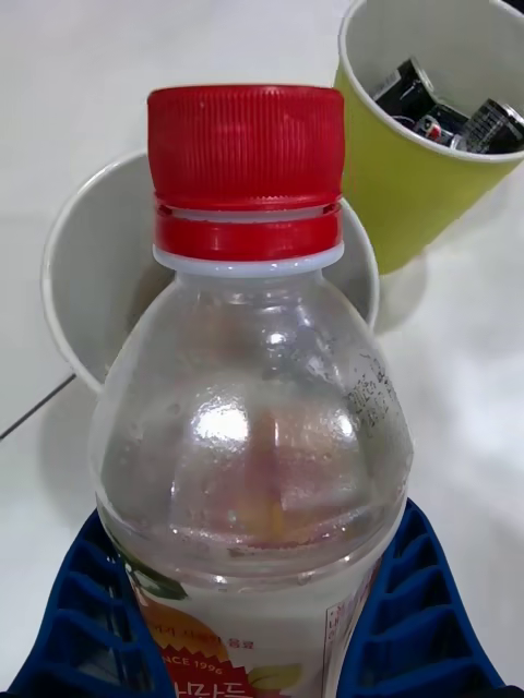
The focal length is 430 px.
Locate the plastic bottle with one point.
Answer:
(251,436)

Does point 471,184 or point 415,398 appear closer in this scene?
point 471,184

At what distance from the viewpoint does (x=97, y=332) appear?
31.3 centimetres

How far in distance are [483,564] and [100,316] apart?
1.486 feet

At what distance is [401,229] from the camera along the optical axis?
0.439 m

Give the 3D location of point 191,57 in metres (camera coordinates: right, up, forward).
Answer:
(-0.101, 0.432, 0.623)

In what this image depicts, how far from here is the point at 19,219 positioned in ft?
1.640

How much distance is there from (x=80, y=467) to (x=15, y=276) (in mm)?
227

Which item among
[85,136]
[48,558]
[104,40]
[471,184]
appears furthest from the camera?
[104,40]

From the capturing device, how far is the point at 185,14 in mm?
646

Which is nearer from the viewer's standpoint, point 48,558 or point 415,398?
point 48,558

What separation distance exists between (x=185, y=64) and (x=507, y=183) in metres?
0.505

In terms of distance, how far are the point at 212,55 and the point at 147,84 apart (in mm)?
115

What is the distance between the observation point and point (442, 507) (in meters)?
0.463

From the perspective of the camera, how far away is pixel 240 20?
66.2cm

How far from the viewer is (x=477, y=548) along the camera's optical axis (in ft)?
1.489

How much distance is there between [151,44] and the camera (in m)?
0.619

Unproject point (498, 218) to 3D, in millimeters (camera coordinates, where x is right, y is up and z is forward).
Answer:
(340, 190, 608)
